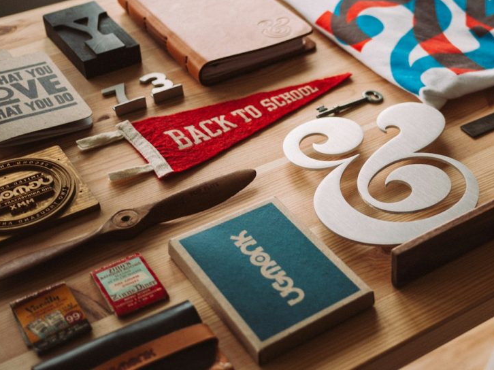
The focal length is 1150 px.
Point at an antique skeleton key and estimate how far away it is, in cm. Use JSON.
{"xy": [351, 104], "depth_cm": 109.2}
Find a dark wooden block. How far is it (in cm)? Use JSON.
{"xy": [454, 239], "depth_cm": 91.2}
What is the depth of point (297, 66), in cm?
115.3
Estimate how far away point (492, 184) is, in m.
1.002
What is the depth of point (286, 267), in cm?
89.4
